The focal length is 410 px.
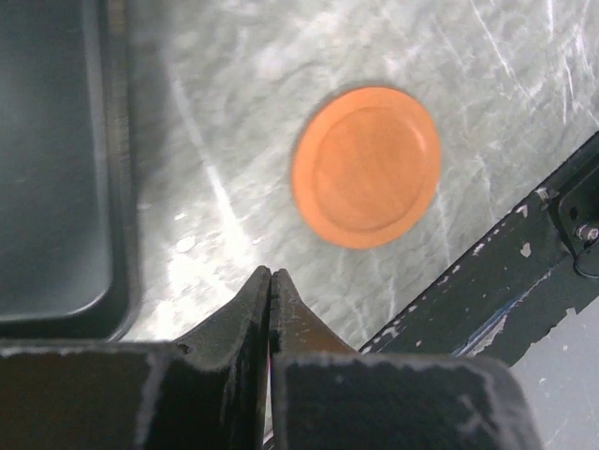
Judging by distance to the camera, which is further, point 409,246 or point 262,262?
point 409,246

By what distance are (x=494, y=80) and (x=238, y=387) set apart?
0.25 m

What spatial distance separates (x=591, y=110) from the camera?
27.0cm

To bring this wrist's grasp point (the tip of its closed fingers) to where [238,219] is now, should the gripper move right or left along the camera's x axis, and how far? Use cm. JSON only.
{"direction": "left", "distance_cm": 2.3}

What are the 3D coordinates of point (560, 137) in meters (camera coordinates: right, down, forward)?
(0.171, -0.058, 0.268)

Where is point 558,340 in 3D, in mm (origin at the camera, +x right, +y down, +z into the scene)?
(209, 93, 328)

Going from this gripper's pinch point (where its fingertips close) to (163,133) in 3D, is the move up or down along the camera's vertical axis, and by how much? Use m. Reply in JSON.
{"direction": "up", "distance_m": 0.062}

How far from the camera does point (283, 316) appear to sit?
9.7 centimetres

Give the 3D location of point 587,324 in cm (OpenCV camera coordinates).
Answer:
(23.6, 8.2, 33.4)

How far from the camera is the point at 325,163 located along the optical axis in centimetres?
21.6

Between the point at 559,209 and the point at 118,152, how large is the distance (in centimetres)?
27.6

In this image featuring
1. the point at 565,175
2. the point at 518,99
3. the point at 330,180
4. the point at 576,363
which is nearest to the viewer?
the point at 330,180

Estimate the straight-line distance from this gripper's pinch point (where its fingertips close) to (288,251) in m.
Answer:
0.08

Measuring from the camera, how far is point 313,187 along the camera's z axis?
21.8 cm

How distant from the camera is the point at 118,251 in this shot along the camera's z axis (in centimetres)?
19.3

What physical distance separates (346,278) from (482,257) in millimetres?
101

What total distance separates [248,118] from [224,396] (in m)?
0.17

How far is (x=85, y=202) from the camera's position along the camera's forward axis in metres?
0.19

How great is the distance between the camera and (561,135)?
0.881ft

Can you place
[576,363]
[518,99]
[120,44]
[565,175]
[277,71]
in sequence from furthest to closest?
[576,363] > [565,175] > [518,99] > [277,71] > [120,44]

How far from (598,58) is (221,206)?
0.25 meters

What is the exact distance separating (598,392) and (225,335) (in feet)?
1.40

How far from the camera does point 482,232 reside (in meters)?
0.27

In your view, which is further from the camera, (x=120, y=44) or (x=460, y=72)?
(x=460, y=72)

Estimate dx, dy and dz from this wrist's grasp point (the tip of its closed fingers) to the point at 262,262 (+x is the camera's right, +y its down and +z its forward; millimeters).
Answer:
(-11, 2, 79)

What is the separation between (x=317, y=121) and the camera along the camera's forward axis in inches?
8.16

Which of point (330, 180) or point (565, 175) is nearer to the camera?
point (330, 180)
